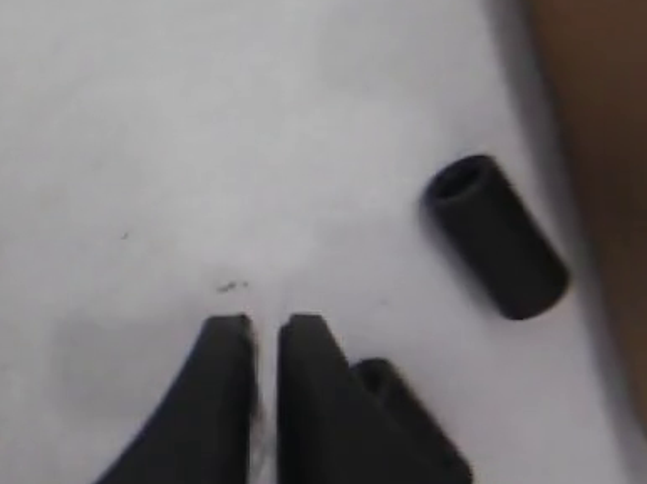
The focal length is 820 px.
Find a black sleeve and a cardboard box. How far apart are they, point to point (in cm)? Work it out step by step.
Black sleeve: at (493, 233), depth ≈ 17.8 cm
Cardboard box: at (589, 91), depth ≈ 17.5 cm
Gap in the image plane ≈ 3.6 cm
Depth gap = 17.8 − 17.5 = 0.3 cm
Straight-line distance = √(gap in the image plane² + depth gap²) = √(3.6² + 0.3²) = 3.6 cm
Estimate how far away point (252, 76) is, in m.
0.176
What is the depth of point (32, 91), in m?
0.166
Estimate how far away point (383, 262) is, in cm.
19.2
